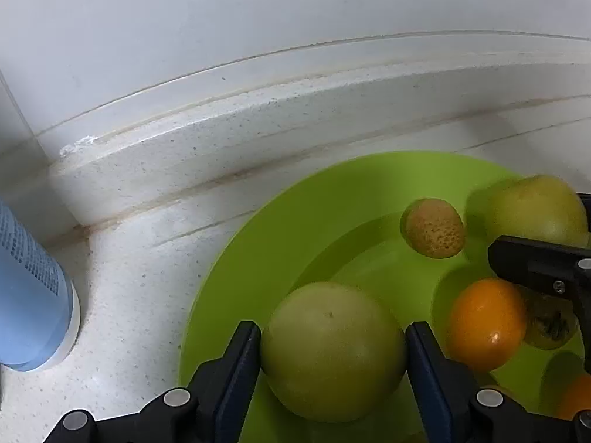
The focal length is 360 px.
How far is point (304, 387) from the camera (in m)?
0.095
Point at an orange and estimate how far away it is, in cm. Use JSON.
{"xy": [488, 314], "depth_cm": 12.1}
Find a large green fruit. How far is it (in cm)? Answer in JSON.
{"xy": [332, 351], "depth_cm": 9.4}
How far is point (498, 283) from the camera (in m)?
0.128
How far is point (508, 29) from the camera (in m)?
0.206
